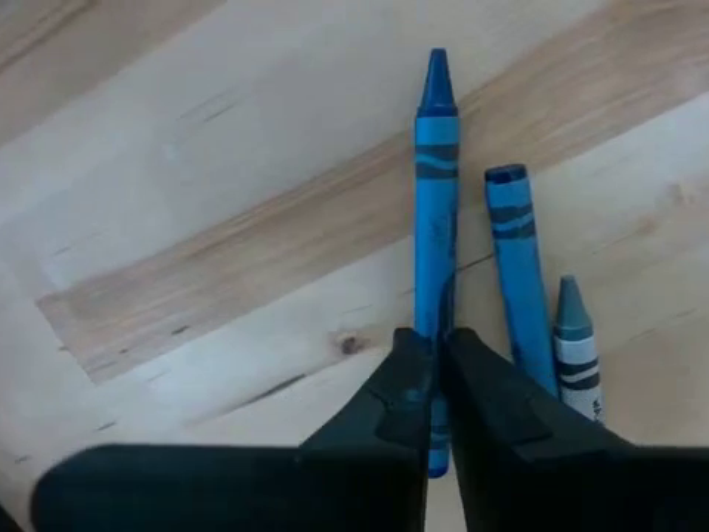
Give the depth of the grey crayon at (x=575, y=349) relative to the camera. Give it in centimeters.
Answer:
9 centimeters
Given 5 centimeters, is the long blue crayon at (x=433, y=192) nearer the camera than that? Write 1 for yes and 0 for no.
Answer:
0
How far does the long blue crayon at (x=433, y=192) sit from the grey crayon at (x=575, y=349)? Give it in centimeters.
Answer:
4 centimeters
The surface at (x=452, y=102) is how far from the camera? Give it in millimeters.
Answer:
82 millimeters
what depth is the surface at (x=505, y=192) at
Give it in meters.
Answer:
0.08 meters
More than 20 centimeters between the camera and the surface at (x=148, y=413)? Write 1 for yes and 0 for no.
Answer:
0
